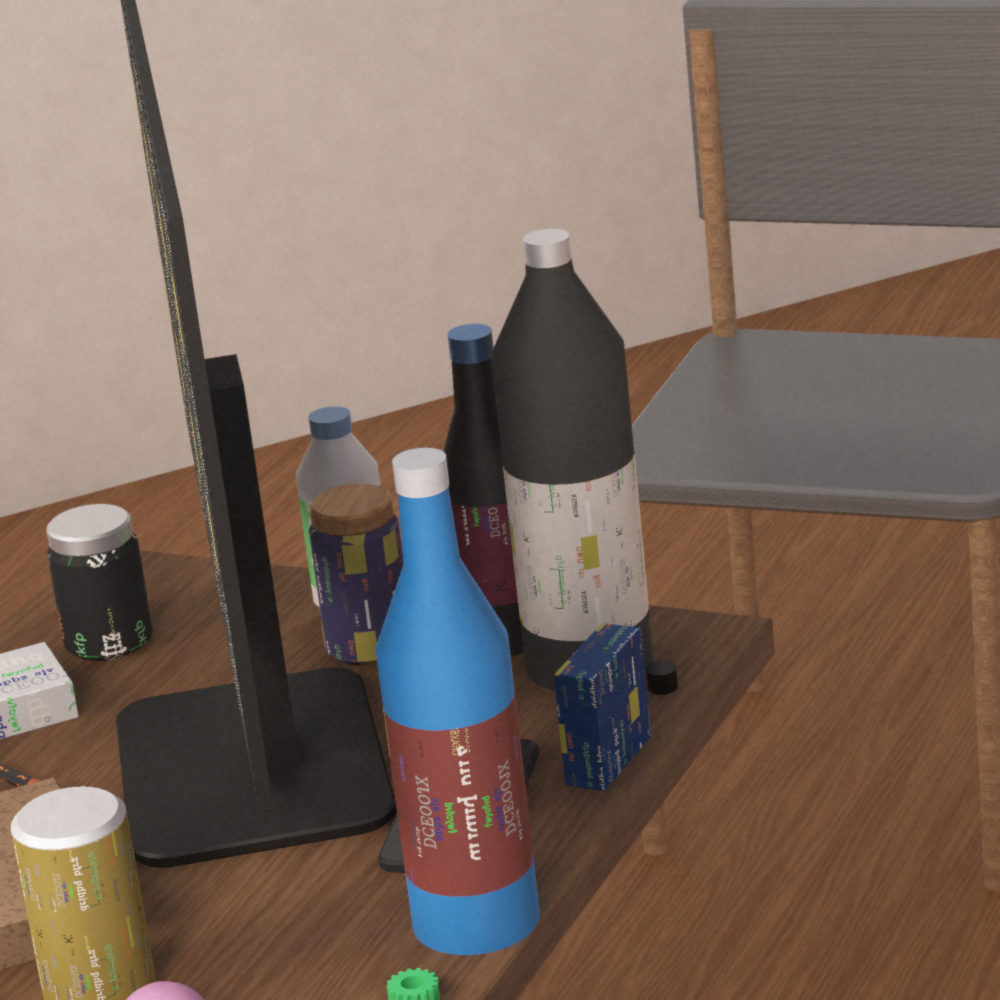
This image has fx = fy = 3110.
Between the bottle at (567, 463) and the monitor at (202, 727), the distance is 0.3 meters.
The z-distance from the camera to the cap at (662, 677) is 2.1 meters.
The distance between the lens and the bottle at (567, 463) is 2.0 meters.
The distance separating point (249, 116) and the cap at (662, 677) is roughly 2.5 meters.
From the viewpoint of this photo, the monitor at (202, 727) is 2.1 meters away.
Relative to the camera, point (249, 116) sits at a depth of 4.4 meters.
